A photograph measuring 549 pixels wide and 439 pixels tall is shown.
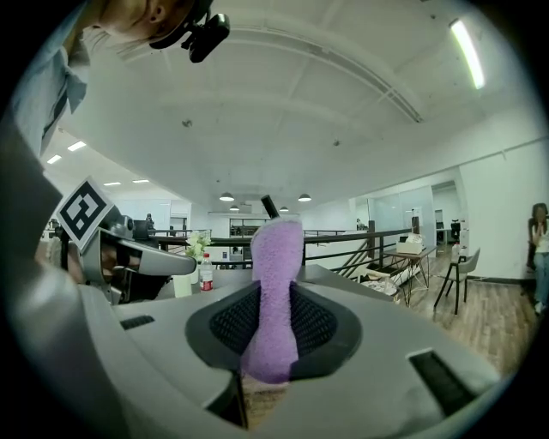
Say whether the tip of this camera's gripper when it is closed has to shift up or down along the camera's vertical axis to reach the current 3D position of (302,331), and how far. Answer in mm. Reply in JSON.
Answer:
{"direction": "down", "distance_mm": 29}

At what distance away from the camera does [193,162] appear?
354.1 cm

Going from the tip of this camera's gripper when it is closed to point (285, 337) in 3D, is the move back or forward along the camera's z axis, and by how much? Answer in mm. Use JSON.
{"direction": "back", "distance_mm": 25}

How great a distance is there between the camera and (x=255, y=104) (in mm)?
2103

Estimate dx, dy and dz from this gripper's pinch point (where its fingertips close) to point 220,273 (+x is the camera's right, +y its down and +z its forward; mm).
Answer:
(-436, 396, 815)

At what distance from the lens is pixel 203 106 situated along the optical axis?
193.7 centimetres

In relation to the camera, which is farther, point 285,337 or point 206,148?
point 206,148

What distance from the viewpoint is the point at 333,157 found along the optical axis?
146.62 inches

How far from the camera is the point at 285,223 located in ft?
0.34

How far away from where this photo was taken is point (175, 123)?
2077 mm

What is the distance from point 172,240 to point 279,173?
14.148 ft

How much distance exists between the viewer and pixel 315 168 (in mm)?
4378

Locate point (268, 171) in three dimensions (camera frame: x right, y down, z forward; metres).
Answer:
(-0.276, -1.667, 4.629)

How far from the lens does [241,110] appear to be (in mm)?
2208

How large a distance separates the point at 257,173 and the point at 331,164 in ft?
8.79

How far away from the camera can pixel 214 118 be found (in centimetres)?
228.8

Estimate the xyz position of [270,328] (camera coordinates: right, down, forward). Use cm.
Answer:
(-0.5, 9.0, 8.4)

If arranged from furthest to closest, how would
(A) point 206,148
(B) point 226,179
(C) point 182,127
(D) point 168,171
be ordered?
(B) point 226,179, (A) point 206,148, (D) point 168,171, (C) point 182,127

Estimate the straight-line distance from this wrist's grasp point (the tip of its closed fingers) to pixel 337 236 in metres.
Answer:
1.53

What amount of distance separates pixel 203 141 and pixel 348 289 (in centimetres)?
401.1

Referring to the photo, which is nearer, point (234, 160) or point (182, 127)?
point (182, 127)

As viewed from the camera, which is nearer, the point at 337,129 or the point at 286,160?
the point at 337,129

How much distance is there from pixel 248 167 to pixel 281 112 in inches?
90.27

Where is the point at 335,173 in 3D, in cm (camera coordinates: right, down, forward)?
(214.7, -156.7, 431.1)

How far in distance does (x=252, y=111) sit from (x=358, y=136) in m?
2.72

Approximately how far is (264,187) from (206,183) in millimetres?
2529

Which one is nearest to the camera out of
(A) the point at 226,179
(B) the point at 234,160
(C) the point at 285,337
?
(C) the point at 285,337
